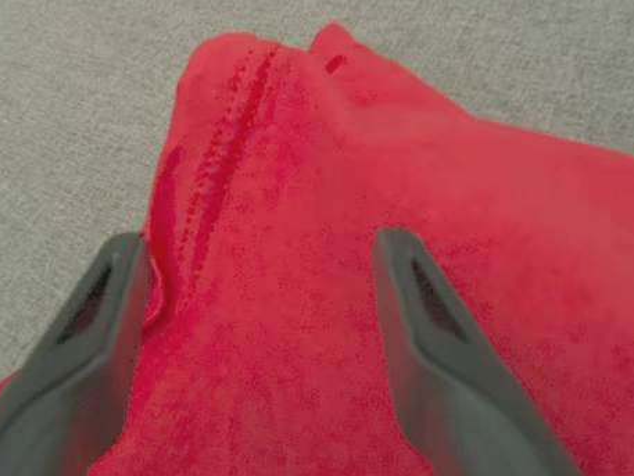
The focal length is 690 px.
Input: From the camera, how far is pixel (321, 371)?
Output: 0.126 metres
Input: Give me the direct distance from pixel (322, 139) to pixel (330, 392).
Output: 0.050 metres
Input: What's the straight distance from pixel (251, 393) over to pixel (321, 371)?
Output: 0.014 metres
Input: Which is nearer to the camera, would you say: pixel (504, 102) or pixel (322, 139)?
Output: Pixel (322, 139)
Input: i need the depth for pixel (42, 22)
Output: 0.280 metres
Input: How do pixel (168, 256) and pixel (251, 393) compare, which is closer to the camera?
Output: Pixel (251, 393)
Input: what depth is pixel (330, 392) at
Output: 0.124 metres
